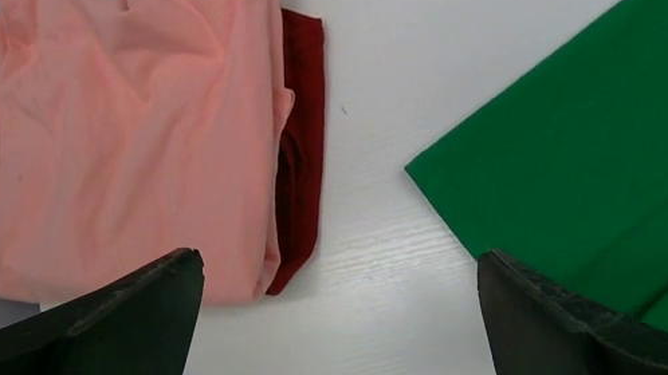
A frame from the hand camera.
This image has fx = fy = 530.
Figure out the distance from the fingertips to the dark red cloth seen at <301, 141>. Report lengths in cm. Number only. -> 22.7
